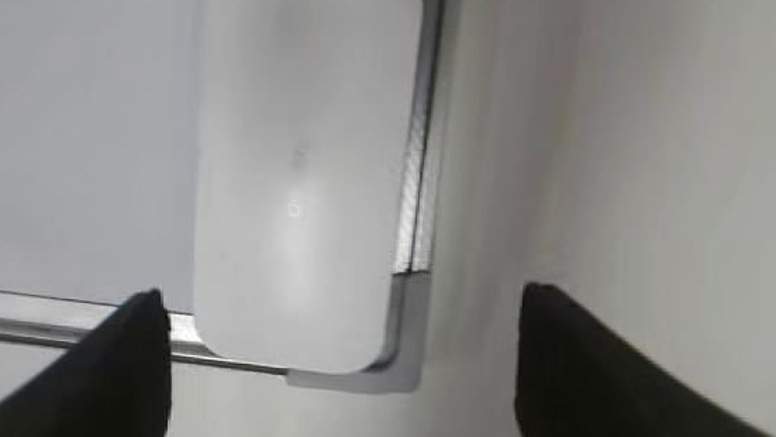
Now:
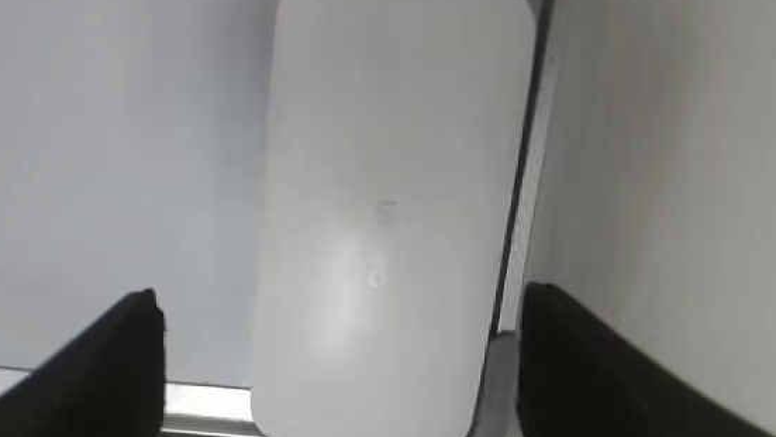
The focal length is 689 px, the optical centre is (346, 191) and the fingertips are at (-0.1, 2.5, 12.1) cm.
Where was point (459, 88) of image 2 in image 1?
[362, 51]
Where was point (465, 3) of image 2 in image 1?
out of view
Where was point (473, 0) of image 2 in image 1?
out of view
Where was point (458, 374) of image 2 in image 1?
[370, 300]
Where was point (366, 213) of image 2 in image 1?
[284, 159]
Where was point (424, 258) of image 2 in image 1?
[335, 199]
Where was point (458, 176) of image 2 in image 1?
[362, 127]
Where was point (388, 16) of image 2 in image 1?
out of view
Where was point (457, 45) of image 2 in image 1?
[358, 15]
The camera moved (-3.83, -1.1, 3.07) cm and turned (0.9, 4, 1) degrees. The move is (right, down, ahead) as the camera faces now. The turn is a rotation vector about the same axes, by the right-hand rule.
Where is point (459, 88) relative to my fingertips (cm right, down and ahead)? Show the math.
Same point in image 1: (362, 51)
Lens distortion: small
Corrected for the turn = (362, 51) rotated by (-0.9, -4, -1) degrees = (312, 62)
Parallax in x = 312 - 459 = -147 px
Pixels from centre = 312 - 346 = -34 px
Depth = (focal length · move right - pixels from centre · move ahead) / parallax = (689 · (-3.83) - (-34) · 3.07) / (-147) = (-2638.87 - (-104.38)) / (-147) = -2534.49 / (-147) = 17.2 cm
Right of the camera = (x - centre x) · depth / focal length = (459 - 346) · 17.2 / 689 = 2.8 cm
Down from the camera = (y - centre y) · depth / focal length = (88 - 191) · 17.2 / 689 = -2.6 cm
From the fingertips = (right, down, depth) - fingertips = (2.8, -2.6, 17.2) - (-0.1, 2.5, 12.1) = (2.9, -5.1, 5.1) cm
Between the fingers? no
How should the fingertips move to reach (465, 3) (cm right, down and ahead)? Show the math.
Same point in image 1: out of view, so can't triangulate
Estimated depth ≈ 16.5 cm
Right of the camera = (x - centre x) · depth / focal length = (465 - 346) · 16.5 / 689 = 2.8 cm
Down from the camera = (y - centre y) · depth / focal length = (3 - 191) · 16.5 / 689 = -4.5 cm
From the fingertips = (right, down, depth) - fingertips = (2.8, -4.5, 16.5) - (-0.1, 2.5, 12.1) = (2.9, -7.0, 4.4) cm
Between the fingers? no
